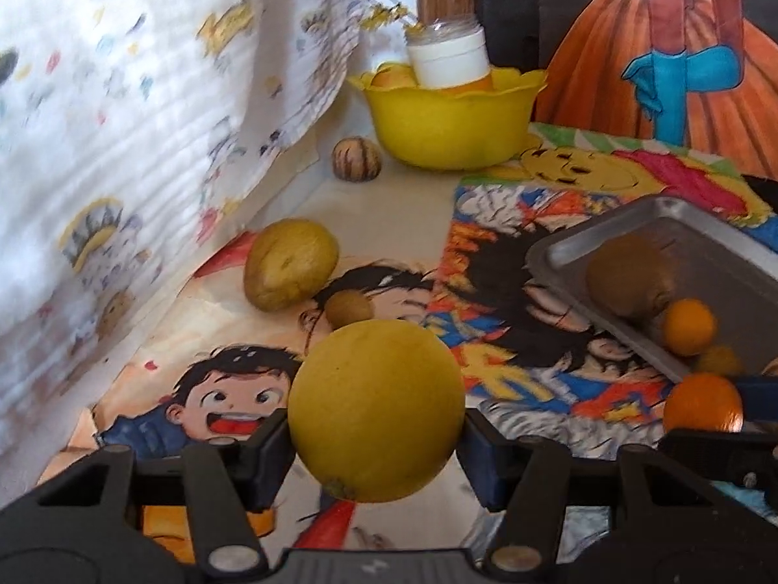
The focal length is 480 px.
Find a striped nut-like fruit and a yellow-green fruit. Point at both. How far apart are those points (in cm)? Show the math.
Striped nut-like fruit: pixel (355, 157), depth ~ 47.2 cm
Yellow-green fruit: pixel (376, 401), depth ~ 12.1 cm
Gap in the image plane ~ 17.3 cm
Depth gap = 47.2 - 12.1 = 35.1 cm
Total distance = sqrt(gap in the image plane**2 + depth gap**2) = sqrt(17.3**2 + 35.1**2) = 39.1 cm
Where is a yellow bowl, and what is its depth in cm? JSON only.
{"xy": [427, 128], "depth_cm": 44.8}
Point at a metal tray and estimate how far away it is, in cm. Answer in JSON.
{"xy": [759, 298], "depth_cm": 27.8}
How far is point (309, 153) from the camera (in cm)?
46.2
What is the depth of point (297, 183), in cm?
44.2
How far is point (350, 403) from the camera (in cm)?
12.2
